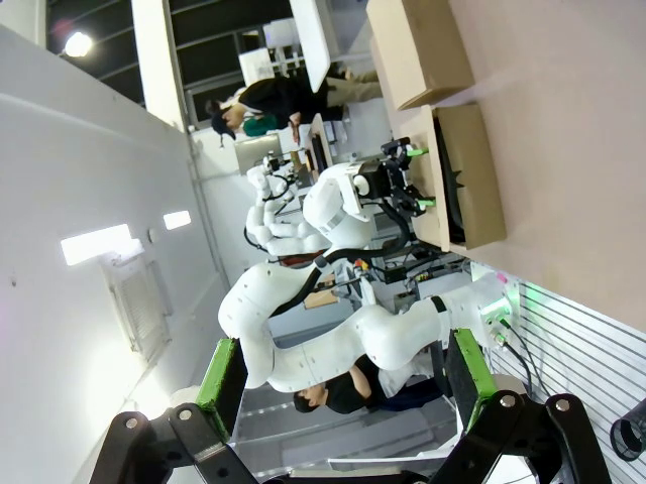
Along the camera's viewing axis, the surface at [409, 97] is 61 centimeters out.
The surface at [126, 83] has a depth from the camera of 452 centimeters.
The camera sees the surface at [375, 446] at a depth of 345 centimeters.
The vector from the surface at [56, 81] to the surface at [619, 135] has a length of 305 centimeters.
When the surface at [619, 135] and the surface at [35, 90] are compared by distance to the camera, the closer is the surface at [619, 135].
